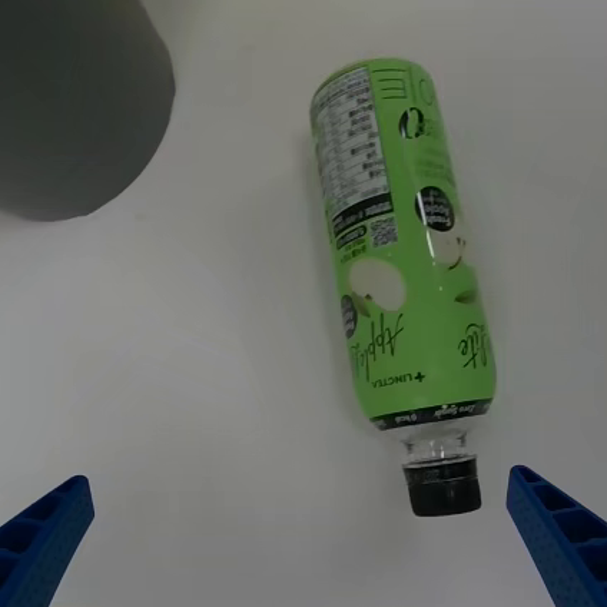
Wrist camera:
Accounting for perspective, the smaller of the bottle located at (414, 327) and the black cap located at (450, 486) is the black cap.
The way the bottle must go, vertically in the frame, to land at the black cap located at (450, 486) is down.
